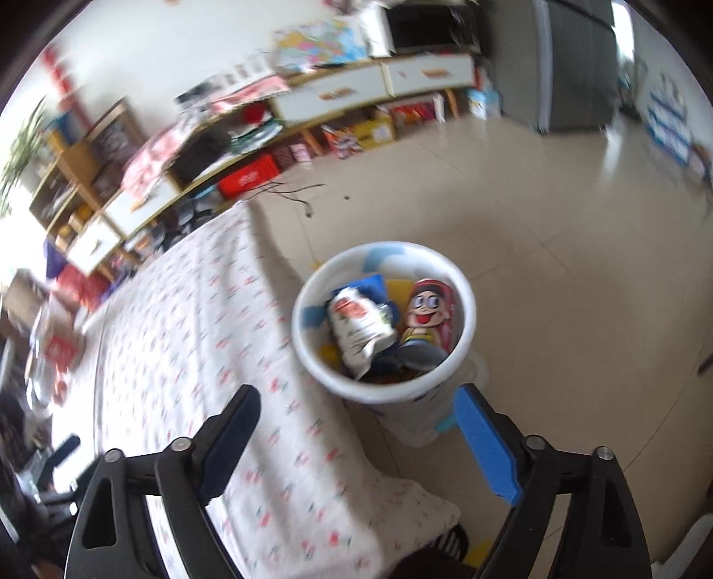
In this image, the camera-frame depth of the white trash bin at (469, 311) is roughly 25.1cm.
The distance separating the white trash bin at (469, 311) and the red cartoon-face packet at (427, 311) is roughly 4.2cm.
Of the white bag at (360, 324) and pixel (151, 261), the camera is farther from pixel (151, 261).
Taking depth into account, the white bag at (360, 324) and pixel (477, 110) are 151.9cm apart.
